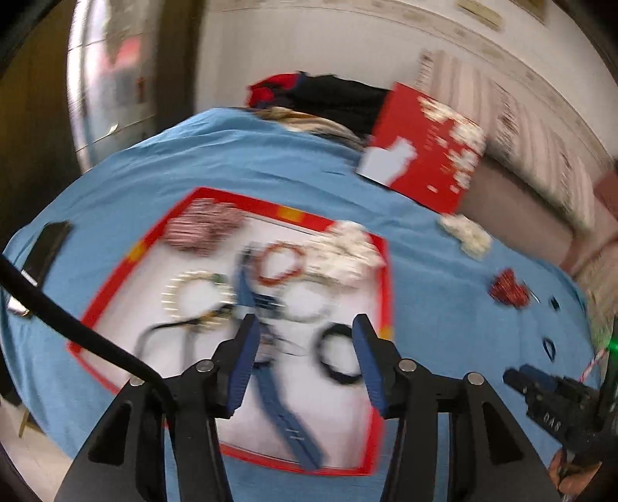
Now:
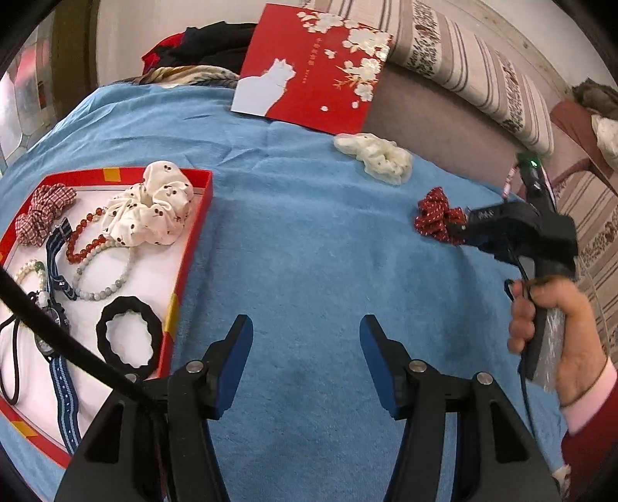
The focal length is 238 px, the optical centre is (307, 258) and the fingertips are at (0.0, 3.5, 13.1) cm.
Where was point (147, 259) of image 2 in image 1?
[341, 296]
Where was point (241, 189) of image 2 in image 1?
[392, 254]
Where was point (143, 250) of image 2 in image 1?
[338, 289]
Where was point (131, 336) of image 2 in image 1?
[342, 355]
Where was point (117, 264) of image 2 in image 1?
[313, 295]
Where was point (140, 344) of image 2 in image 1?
[351, 362]
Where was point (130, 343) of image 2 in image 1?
[342, 360]
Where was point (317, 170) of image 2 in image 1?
[435, 245]
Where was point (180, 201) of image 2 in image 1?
[374, 260]
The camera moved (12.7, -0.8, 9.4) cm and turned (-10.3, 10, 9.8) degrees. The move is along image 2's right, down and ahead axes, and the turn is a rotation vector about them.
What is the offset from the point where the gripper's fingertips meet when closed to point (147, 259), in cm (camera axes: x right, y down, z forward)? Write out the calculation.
Same point in image 1: (341, 296)
Lens distortion: too large to triangulate
Depth by eye ≈ 16.1 cm
Right of the camera ≈ -13.0 cm
Down from the camera ≈ 0.1 cm
Offset = (right, down, depth) - fingertips = (-13.0, 0.1, 16.1) - (0.0, 3.5, 13.1) = (-13.0, -3.4, 3.0) cm
Between the fingers? no
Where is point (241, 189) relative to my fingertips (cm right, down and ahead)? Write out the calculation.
Same point in image 1: (392, 254)
Lens distortion: too large to triangulate
Depth by eye ≈ 23.9 cm
Right of the camera ≈ -7.0 cm
Down from the camera ≈ -7.3 cm
Offset = (right, down, depth) - fingertips = (-7.0, -7.3, 23.9) - (0.0, 3.5, 13.1) = (-7.0, -10.8, 10.8) cm
Between the fingers? no
